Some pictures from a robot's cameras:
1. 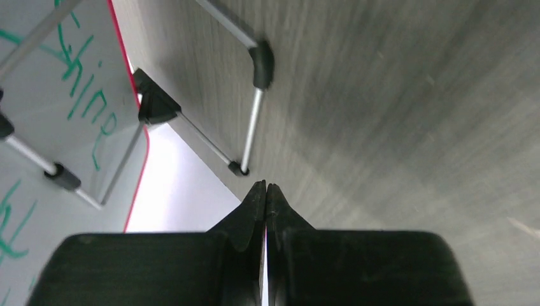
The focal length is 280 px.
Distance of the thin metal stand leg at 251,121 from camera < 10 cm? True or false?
False
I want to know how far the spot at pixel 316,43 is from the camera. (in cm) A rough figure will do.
It's about 12 cm away.
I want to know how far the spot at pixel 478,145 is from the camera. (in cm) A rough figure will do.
Its depth is about 9 cm.
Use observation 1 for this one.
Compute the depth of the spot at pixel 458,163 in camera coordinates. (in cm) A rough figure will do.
About 10 cm.
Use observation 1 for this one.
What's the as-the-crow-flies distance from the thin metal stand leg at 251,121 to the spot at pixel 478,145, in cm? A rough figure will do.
It's about 13 cm.
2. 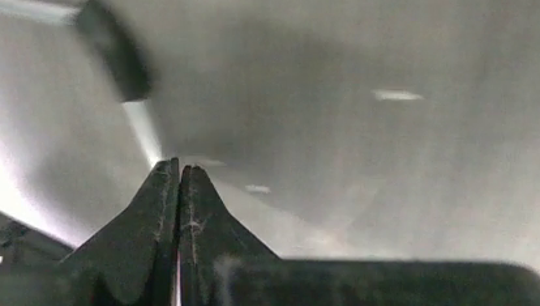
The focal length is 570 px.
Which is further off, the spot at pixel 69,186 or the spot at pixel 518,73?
I think the spot at pixel 69,186.
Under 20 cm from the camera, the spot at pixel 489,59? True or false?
True
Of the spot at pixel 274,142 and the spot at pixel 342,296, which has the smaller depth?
The spot at pixel 342,296 is closer to the camera.
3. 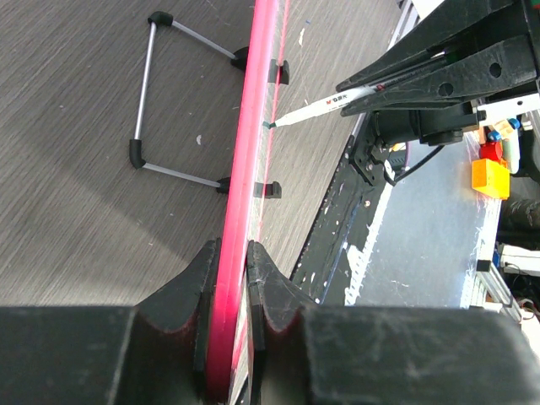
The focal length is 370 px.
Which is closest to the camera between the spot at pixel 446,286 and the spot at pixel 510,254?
That would be the spot at pixel 446,286.
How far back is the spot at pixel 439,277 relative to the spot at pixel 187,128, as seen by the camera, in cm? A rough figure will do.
36 cm.
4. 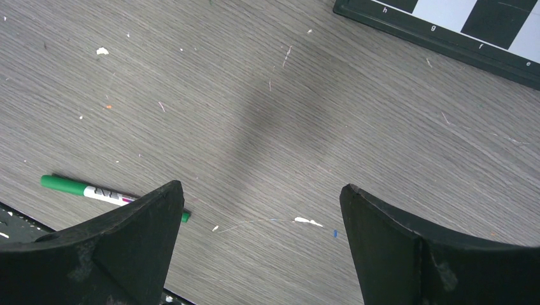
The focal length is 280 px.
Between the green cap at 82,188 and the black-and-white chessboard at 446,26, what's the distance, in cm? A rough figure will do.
Looks like 33 cm.
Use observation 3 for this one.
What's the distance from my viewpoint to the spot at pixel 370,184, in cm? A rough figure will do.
About 58 cm from the camera.
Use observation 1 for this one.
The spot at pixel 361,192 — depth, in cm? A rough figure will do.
Maybe 15 cm.
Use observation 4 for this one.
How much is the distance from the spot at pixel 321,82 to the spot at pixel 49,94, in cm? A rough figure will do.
Looks like 24 cm.
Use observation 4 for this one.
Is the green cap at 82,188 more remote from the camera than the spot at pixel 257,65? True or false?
True
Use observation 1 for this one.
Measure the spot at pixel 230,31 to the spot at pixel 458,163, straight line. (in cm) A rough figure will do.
Looks like 13 cm.
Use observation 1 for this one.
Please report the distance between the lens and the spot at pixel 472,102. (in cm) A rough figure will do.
Estimated at 8 cm.
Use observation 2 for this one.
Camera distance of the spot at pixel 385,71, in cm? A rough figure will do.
Roughly 9 cm from the viewpoint.
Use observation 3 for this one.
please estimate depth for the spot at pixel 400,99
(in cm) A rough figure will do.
It's roughly 24 cm from the lens.
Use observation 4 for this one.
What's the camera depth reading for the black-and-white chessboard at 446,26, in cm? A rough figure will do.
I'd say 19 cm.
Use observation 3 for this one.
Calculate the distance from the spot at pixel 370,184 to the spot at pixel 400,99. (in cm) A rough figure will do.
The distance is about 34 cm.
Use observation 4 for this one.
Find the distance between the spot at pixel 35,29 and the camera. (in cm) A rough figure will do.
23 cm, roughly.
